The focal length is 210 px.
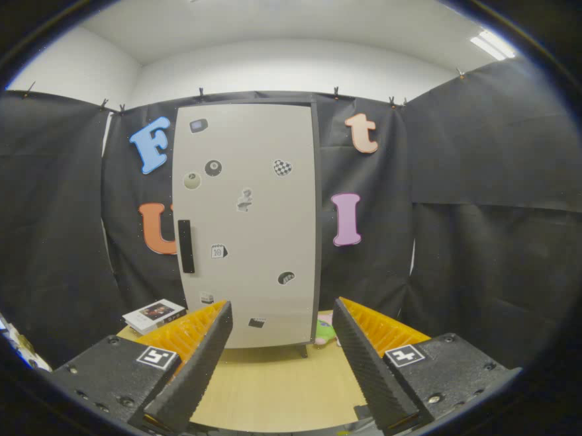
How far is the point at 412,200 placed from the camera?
1157 millimetres

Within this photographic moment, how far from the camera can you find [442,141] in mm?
871

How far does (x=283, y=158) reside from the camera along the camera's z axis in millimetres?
526

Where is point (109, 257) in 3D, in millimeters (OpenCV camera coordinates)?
(-1073, 273, 900)

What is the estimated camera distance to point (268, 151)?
51.8cm

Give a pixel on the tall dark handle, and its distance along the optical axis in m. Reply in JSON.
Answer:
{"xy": [185, 246], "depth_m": 0.490}

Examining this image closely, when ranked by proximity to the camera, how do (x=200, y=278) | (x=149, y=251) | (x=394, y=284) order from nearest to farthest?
1. (x=200, y=278)
2. (x=149, y=251)
3. (x=394, y=284)

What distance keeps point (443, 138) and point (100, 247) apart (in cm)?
205.1

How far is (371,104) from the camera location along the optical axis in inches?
44.50

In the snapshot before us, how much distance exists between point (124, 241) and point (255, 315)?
93.6cm

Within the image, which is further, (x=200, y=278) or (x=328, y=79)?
(x=328, y=79)

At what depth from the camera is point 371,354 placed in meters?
0.076

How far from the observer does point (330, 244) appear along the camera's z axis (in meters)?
1.115

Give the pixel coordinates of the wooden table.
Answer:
[269, 389]

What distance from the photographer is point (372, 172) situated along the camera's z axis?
44.23 inches

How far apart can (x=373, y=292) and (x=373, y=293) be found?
0.036 ft

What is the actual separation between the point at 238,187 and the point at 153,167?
822 mm

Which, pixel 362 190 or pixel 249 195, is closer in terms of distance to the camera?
pixel 249 195

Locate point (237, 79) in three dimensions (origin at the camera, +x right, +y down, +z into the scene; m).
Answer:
(-0.329, -1.052, 1.074)
